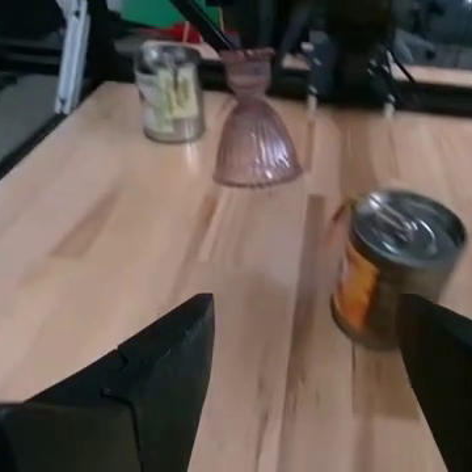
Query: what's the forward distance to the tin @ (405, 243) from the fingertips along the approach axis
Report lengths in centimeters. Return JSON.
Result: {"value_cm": 15.0}
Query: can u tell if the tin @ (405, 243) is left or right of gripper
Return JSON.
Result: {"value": "right"}
